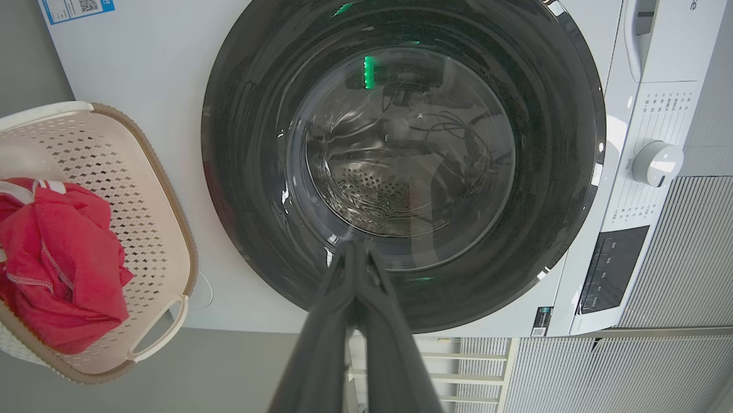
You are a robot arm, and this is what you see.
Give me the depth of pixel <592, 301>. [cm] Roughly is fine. 43
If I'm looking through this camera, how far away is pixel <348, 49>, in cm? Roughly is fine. 30
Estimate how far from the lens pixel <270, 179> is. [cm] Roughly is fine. 35
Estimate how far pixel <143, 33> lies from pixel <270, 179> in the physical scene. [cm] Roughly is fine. 21
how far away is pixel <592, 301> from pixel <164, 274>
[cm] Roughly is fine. 61
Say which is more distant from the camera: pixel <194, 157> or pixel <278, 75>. pixel <194, 157>
